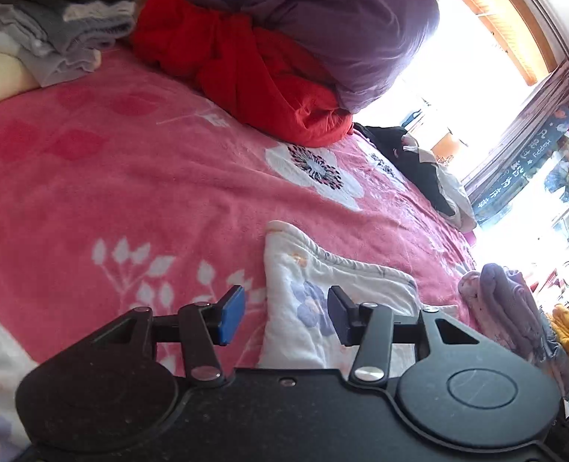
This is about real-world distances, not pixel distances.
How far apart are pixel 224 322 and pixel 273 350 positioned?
0.264 ft

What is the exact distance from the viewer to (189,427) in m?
0.043

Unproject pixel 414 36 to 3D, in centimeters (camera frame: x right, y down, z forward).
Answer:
(23.5, -35.2, 37.0)

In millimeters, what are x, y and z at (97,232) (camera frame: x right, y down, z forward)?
(-124, 1, 153)

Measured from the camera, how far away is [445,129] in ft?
9.450

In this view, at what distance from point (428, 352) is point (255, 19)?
51.7 centimetres

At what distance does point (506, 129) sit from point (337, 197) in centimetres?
222.3

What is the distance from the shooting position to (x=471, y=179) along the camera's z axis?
1.867 m

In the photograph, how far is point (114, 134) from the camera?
20.6 cm

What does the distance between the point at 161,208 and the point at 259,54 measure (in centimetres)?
30.1

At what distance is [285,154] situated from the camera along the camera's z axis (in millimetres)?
404

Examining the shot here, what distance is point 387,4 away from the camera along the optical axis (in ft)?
1.004

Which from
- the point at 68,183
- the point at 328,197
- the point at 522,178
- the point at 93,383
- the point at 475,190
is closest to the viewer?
the point at 93,383

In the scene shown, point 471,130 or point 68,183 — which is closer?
point 68,183

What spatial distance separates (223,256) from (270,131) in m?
0.257

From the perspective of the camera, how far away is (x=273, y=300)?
194 mm

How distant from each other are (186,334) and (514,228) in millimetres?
2200

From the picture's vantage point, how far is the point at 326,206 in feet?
1.144

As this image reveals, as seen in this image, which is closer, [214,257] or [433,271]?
[214,257]

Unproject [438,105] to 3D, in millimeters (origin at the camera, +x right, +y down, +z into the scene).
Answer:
(1836, -1501, 2703)

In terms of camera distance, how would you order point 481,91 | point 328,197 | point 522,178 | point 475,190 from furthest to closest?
point 481,91 → point 475,190 → point 522,178 → point 328,197

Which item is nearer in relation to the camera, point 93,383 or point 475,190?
point 93,383

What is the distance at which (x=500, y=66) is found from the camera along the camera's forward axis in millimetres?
2095
